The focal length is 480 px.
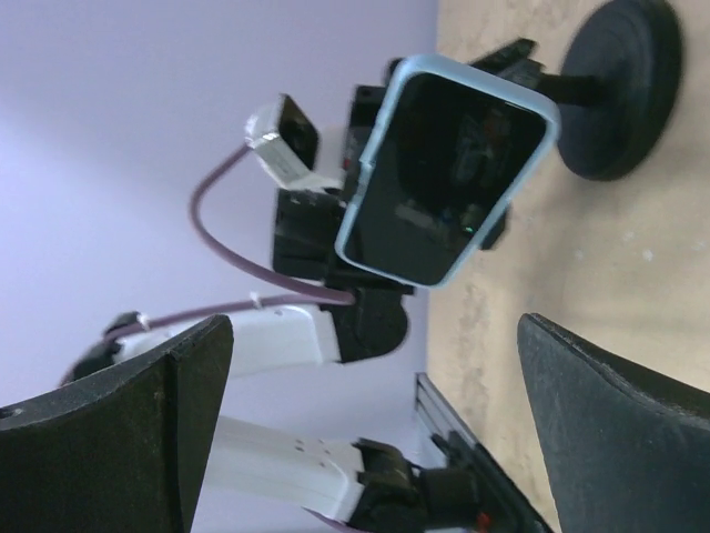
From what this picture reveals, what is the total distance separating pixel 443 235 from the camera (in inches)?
10.65

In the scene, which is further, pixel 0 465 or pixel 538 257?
pixel 538 257

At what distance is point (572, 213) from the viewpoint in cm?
35.4

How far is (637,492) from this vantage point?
0.079 meters

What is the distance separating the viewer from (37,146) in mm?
713

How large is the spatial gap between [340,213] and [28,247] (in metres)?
0.580

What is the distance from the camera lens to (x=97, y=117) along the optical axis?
71.7cm

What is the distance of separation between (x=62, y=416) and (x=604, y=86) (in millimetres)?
321

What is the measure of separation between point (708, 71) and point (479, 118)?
0.428ft

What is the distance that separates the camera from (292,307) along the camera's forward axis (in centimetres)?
40.8

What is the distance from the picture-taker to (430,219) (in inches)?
10.38

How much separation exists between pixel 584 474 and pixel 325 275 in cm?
30.1

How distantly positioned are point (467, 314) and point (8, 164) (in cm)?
67.7

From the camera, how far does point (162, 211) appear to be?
2.422ft

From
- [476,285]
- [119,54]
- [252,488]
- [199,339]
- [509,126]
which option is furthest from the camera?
[119,54]

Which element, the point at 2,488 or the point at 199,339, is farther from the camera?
the point at 199,339

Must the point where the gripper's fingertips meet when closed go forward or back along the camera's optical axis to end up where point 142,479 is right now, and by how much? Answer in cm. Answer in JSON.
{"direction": "back", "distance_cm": 5.5}

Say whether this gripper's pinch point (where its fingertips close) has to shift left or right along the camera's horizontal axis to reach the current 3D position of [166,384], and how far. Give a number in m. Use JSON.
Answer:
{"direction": "left", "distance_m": 0.047}

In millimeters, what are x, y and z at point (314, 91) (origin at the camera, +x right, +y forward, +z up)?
(-61, 743, 267)

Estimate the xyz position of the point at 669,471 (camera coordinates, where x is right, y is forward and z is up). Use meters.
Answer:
(0.048, 0.069, -0.031)

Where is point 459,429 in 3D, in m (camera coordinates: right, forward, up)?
(0.134, 0.602, -0.206)

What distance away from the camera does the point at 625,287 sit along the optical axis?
0.295 m

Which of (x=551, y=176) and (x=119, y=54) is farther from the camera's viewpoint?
(x=119, y=54)

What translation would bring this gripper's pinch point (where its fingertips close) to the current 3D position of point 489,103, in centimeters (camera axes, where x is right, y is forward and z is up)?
(5.1, 5.3, 8.7)

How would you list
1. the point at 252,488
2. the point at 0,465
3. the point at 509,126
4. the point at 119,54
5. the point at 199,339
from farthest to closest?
the point at 119,54 > the point at 252,488 > the point at 509,126 > the point at 199,339 > the point at 0,465

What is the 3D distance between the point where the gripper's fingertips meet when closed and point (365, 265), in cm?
16.0

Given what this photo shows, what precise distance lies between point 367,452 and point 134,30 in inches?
26.04
